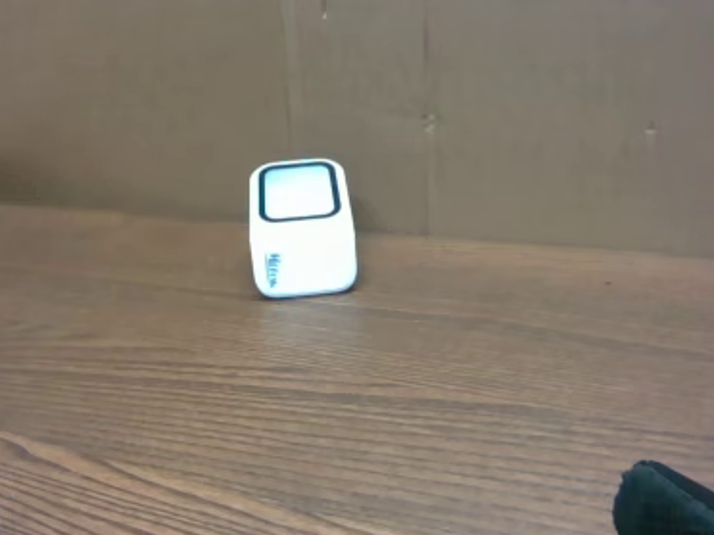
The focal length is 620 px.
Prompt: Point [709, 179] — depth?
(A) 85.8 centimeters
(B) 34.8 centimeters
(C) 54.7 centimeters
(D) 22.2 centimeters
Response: (C)

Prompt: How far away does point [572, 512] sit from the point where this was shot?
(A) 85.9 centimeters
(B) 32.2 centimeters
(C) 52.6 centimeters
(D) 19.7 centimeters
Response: (B)

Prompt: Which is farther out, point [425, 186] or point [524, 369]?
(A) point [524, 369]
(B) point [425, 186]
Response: (B)

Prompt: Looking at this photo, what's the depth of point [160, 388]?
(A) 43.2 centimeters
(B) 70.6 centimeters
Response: (A)

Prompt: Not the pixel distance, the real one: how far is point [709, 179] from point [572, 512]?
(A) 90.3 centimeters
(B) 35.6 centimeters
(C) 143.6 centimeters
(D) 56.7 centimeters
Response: (B)

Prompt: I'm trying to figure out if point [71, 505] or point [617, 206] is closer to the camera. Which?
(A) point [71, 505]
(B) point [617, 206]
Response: (A)

